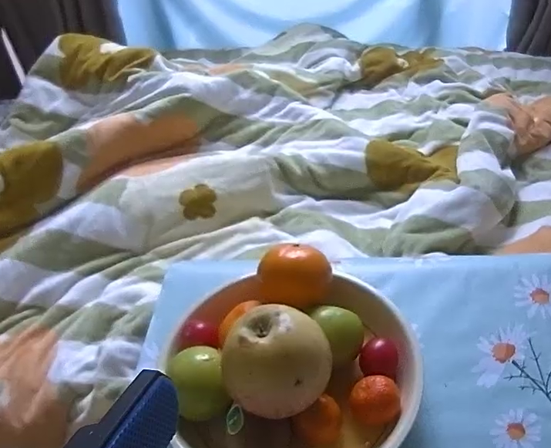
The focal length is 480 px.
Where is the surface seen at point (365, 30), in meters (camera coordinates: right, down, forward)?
(0.275, -0.643, 1.465)

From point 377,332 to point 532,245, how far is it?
1.313 ft

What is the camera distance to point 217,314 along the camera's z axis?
1.293 feet

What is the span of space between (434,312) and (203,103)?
0.69m

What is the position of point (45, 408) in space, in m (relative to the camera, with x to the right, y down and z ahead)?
(-0.341, 0.251, 0.587)

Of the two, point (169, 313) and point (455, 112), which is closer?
point (169, 313)

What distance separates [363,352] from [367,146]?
0.54 m

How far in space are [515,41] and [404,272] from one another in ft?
4.20

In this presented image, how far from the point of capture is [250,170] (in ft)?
2.70

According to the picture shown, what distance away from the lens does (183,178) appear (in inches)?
32.48

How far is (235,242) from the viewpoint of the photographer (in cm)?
75.5

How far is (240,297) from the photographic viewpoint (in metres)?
0.40

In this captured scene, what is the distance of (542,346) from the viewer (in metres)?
0.34

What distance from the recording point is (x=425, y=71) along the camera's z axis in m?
1.08

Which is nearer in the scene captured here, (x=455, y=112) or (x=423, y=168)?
(x=423, y=168)

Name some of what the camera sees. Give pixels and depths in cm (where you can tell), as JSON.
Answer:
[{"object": "cream bowl", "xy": [400, 440]}, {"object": "orange", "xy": [294, 274], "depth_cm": 35.4}, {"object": "big yellow pear", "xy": [277, 361], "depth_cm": 26.8}]

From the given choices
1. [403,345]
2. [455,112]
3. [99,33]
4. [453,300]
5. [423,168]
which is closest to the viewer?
[403,345]

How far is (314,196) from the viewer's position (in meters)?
0.81
